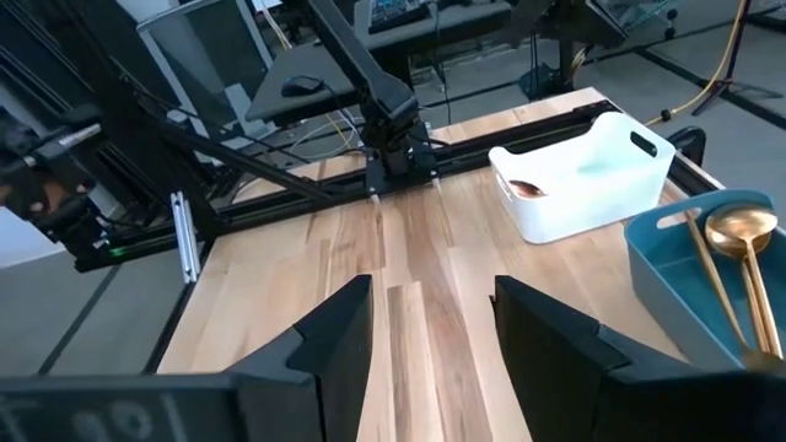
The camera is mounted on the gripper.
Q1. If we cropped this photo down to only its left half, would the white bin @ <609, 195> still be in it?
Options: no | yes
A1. no

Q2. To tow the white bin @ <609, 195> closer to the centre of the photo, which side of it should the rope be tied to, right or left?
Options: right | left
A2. left

